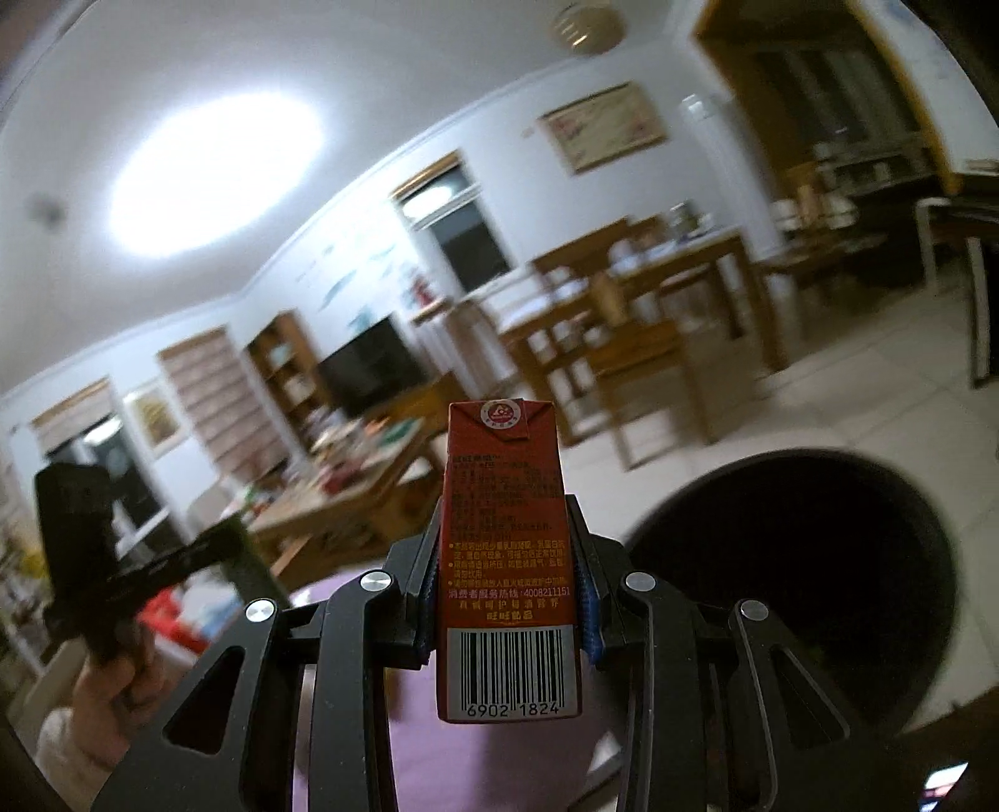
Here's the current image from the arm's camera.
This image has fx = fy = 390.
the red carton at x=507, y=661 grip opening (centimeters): 3
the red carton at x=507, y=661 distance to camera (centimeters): 8
